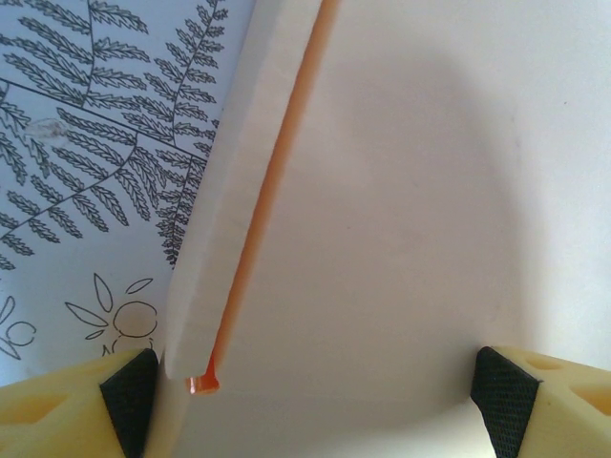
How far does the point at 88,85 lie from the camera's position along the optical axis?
81mm

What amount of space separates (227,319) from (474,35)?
97 mm

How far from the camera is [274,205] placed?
87 millimetres

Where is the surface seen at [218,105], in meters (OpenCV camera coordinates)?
(-0.023, -0.031, 0.092)

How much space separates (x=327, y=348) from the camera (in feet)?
0.318

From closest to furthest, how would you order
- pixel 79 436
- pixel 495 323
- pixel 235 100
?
1. pixel 79 436
2. pixel 235 100
3. pixel 495 323

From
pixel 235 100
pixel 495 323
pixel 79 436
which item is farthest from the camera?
pixel 495 323

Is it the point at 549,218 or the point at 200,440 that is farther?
the point at 549,218

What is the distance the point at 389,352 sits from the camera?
10.3cm

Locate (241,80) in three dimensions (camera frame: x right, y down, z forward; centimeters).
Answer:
(-1.5, -3.4, 8.5)

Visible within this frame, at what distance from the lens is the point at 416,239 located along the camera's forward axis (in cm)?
10.2

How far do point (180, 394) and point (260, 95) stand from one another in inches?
2.68

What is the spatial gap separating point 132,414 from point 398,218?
7.8 centimetres

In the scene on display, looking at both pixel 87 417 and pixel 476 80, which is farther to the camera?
pixel 476 80

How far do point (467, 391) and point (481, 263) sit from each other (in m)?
0.038

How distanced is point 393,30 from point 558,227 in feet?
0.279

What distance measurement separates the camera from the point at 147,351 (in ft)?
0.289

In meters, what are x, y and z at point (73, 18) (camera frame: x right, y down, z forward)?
(-0.049, -0.044, 0.077)

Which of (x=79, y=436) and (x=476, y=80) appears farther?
(x=476, y=80)

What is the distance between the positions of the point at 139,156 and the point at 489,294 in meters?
0.106

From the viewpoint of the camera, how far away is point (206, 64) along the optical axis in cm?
8.9

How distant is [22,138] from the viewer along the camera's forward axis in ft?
0.257

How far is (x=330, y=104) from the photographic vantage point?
0.291 feet
